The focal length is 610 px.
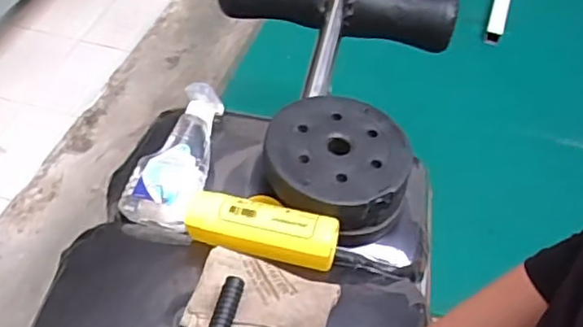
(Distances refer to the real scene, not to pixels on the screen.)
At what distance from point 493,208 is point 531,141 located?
263mm

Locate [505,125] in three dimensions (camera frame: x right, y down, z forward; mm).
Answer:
(733, -130, 2077)

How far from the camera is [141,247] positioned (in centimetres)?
76.4

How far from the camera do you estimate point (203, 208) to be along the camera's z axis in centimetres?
71.9

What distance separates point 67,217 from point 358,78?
99.2cm

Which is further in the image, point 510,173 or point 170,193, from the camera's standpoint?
point 510,173

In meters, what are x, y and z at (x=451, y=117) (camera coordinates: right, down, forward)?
(0.548, -0.158, 2.076)

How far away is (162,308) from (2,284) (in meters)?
0.842

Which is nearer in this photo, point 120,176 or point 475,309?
point 475,309

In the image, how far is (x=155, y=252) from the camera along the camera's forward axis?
0.761 metres

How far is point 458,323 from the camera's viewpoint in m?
0.481

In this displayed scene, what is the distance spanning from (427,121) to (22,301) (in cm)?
136.2

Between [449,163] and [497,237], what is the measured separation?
325 mm

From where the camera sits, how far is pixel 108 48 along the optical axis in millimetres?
2302

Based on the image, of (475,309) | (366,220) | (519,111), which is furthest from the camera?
(519,111)

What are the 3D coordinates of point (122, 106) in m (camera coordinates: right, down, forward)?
(-0.488, -0.163, 1.748)

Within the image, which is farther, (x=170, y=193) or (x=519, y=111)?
(x=519, y=111)

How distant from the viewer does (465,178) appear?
2074 mm

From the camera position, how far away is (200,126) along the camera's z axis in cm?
85.2

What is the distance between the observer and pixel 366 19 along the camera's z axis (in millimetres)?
1174

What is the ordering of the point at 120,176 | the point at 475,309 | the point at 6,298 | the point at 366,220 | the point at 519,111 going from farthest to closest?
the point at 519,111 > the point at 6,298 > the point at 120,176 > the point at 366,220 > the point at 475,309

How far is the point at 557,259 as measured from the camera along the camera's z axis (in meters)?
0.451

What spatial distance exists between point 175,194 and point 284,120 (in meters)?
0.170
